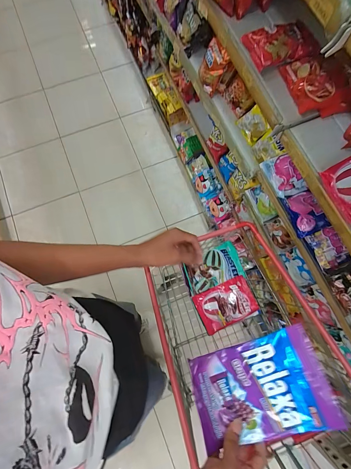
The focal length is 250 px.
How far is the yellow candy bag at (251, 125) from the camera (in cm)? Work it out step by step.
Edges: (242, 134), (263, 116)
Physical size ≈ 9.0 cm
Apparent size = √((263 - 242)² + (134 - 116)²) = 28 px
Distance from the camera = focal length × physical size / apparent size = 250 × 9.0 / 28 = 80.4 cm
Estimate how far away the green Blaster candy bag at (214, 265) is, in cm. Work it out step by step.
Edges: (184, 277), (239, 258)
Physical size ≈ 20.0 cm
Apparent size = √((239 - 184)² + (277 - 258)²) = 58 px
Distance from the camera = focal length × physical size / apparent size = 250 × 20.0 / 58 = 86.2 cm
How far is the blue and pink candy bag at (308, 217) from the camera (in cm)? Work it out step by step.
Edges: (295, 194), (314, 233)
Physical size ≈ 11.8 cm
Apparent size = √((314 - 295)² + (233 - 194)²) = 43 px
Distance from the camera = focal length × physical size / apparent size = 250 × 11.8 / 43 = 68.6 cm
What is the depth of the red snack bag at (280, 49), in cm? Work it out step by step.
Edges: (249, 53), (312, 34)
Physical size ≈ 16.8 cm
Apparent size = √((312 - 249)² + (53 - 34)²) = 66 px
Distance from the camera = focal length × physical size / apparent size = 250 × 16.8 / 66 = 63.6 cm
